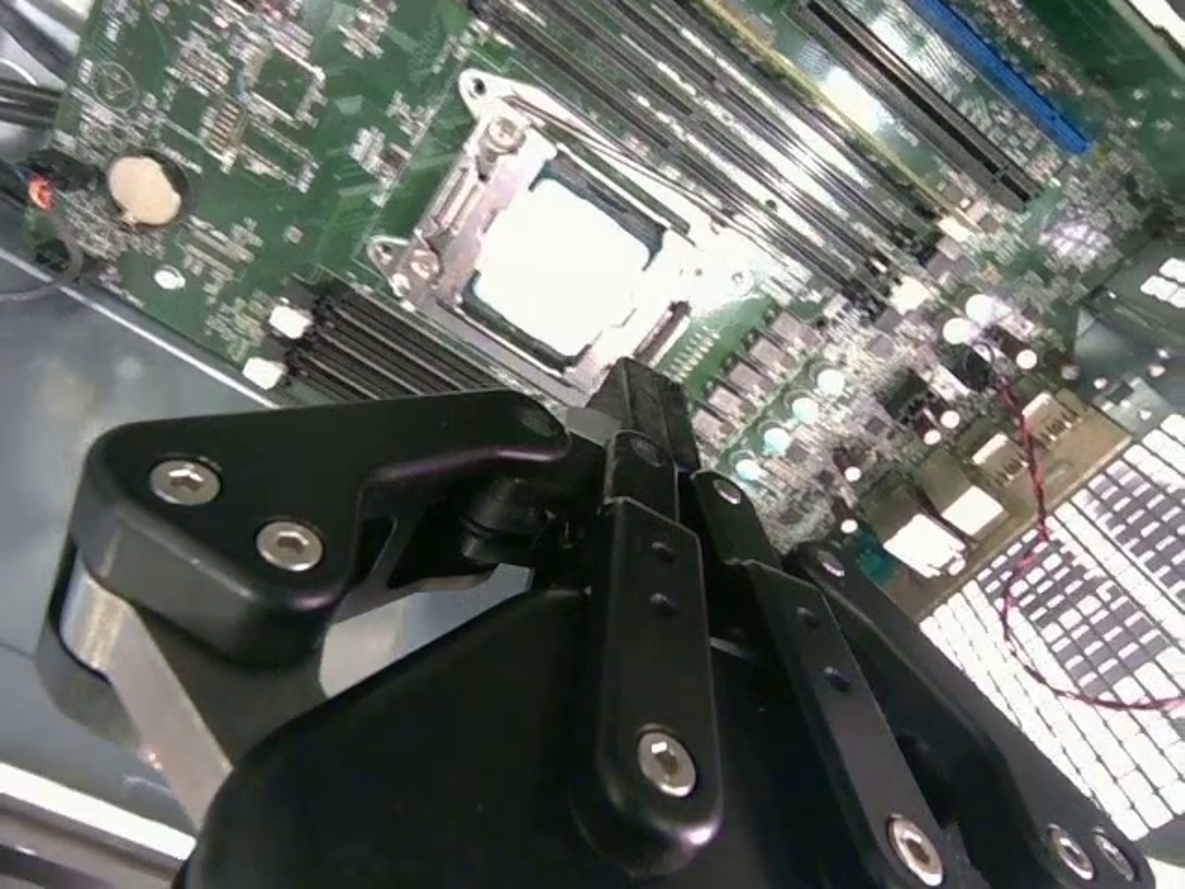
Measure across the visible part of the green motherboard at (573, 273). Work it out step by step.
True span ~ 32.5 cm
Endpoints: (99, 273), (1115, 273)
Apparent span = 1115 - 99 = 1016 px
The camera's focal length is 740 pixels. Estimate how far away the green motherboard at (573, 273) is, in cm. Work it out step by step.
Depth = focal length * true span / apparent span = 740 * 32.5 / 1016 = 23.7 cm
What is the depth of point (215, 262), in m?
0.232
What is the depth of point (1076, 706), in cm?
19.2
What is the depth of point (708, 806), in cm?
6.1
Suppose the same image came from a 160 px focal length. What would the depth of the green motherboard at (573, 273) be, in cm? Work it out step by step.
Depth = focal length * true span / apparent span = 160 * 32.5 / 1016 = 5.1 cm
